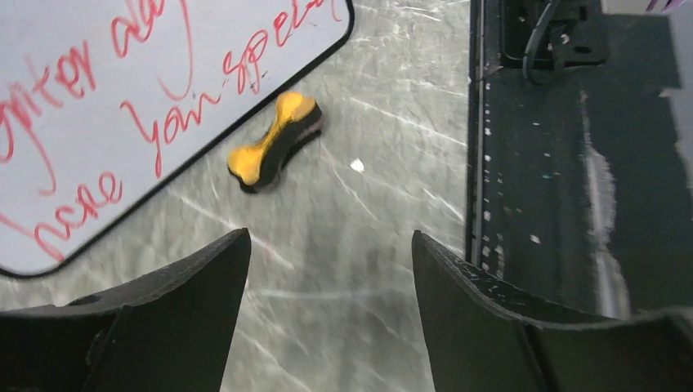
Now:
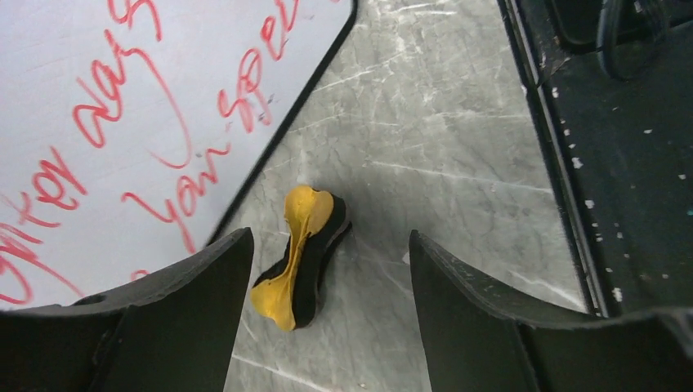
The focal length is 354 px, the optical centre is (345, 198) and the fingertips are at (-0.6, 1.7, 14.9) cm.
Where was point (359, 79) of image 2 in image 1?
[359, 43]
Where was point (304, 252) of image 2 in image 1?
[282, 132]
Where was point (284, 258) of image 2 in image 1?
[263, 136]
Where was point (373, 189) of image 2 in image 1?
[345, 115]
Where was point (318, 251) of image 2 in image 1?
[291, 138]
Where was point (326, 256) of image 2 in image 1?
[294, 149]
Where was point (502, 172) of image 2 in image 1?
[438, 126]
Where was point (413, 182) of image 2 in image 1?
[375, 117]
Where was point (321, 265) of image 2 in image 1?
[288, 153]
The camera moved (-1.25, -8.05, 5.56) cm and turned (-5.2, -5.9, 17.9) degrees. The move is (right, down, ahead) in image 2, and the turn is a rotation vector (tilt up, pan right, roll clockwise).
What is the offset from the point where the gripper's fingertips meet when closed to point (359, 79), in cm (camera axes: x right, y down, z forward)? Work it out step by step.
In image 1: (359, 43)
Lens distortion: small
Corrected for the turn = (359, 43) rotated by (5.2, 5.9, -17.9) degrees = (341, 1)
Disparity in y = 1 - 79 = -78 px
Pixels from centre = 1 - 198 = -197 px
Depth = (focal length * move down - pixels from centre * move ahead) / disparity = (354 * (-8.05) - (-197) * 5.56) / (-78) = (-2849.7 - (-1095.32)) / (-78) = -1754.38 / (-78) = 22.5 cm
Right of the camera = (x - centre x) * depth / focal length = (359 - 345) * 22.5 / 354 = 0.9 cm
Down from the camera = (y - centre y) * depth / focal length = (79 - 198) * 22.5 / 354 = -7.6 cm
Offset = (right, down, depth) - fingertips = (0.9, -7.6, 22.5) - (-0.6, 1.7, 14.9) = (1.5, -9.3, 7.6) cm
Between the fingers? no
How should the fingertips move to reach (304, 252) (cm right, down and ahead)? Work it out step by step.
In image 1: (282, 132)
Lens distortion: small
Corrected for the turn = (282, 132) rotated by (5.2, 5.9, -17.9) degrees = (296, 117)
Disparity in y = 117 - 252 = -135 px
Pixels from centre = 117 - 198 = -81 px
Depth = (focal length * move down - pixels from centre * move ahead) / disparity = (354 * (-8.05) - (-81) * 5.56) / (-135) = (-2849.7 - (-450.36)) / (-135) = -2399.34 / (-135) = 17.8 cm
Right of the camera = (x - centre x) * depth / focal length = (304 - 345) * 17.8 / 354 = -2.1 cm
Down from the camera = (y - centre y) * depth / focal length = (252 - 198) * 17.8 / 354 = 2.7 cm
Offset = (right, down, depth) - fingertips = (-2.1, 2.7, 17.8) - (-0.6, 1.7, 14.9) = (-1.5, 1.0, 2.9) cm
Between the fingers? no
